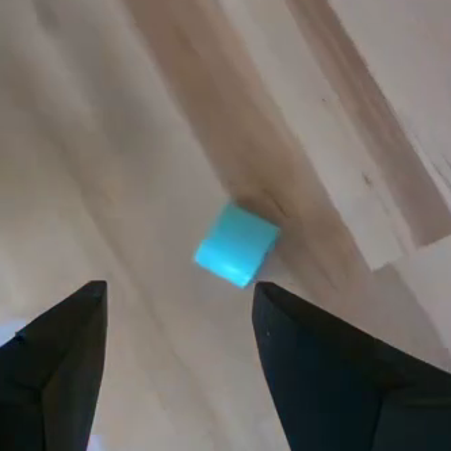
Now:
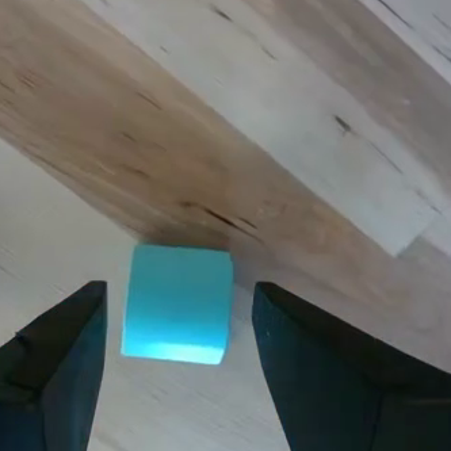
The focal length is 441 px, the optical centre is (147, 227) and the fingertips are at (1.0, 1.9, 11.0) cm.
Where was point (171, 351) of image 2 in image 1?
[222, 268]
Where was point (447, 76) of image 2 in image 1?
[433, 177]
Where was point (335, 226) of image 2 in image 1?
[344, 239]
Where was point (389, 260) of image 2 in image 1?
[368, 272]
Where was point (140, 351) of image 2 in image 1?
[205, 261]
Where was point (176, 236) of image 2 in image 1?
[252, 206]
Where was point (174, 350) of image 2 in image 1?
[223, 268]
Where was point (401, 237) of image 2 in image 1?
[380, 260]
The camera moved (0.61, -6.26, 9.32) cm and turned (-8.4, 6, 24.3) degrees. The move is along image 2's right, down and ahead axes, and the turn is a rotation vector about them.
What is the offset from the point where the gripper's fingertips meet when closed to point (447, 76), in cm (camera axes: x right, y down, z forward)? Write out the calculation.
Match in image 1: (433, 177)
Lens distortion: small
With the camera's turn undone = (433, 177) rotated by (8.4, -6, -24.3) degrees = (326, 12)
Disparity in x = 326 - 447 = -121 px
Pixels from centre = 326 - 147 = 179 px
Depth = (focal length * move right - pixels from centre * move ahead) / disparity = (441 * 0.61 - 179 * 9.32) / (-121) = (269.01 - 1668.28) / (-121) = -1399.27 / (-121) = 11.6 cm
Right of the camera = (x - centre x) * depth / focal length = (447 - 147) * 11.6 / 441 = 7.9 cm
Down from the camera = (y - centre y) * depth / focal length = (76 - 227) * 11.6 / 441 = -4.0 cm
From the fingertips = (right, down, depth) - fingertips = (7.9, -4.0, 11.6) - (1.0, 1.9, 11.0) = (6.9, -5.9, 0.6) cm
Between the fingers? no
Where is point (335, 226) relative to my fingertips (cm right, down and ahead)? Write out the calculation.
Match in image 1: (344, 239)
Lens distortion: small
With the camera's turn undone = (344, 239) rotated by (8.4, -6, -24.3) degrees = (270, 105)
Disparity in y = 105 - 226 = -121 px
Pixels from centre = 105 - 227 = -122 px
Depth = (focal length * move down - pixels from centre * move ahead) / disparity = (441 * (-6.26) - (-122) * 9.32) / (-121) = (-2760.66 - (-1137.04)) / (-121) = -1623.62 / (-121) = 13.4 cm
Right of the camera = (x - centre x) * depth / focal length = (335 - 147) * 13.4 / 441 = 5.7 cm
Down from the camera = (y - centre y) * depth / focal length = (226 - 227) * 13.4 / 441 = 0.0 cm
From the fingertips = (right, down, depth) - fingertips = (5.7, 0.0, 13.4) - (1.0, 1.9, 11.0) = (4.7, -1.9, 2.4) cm
Between the fingers? no
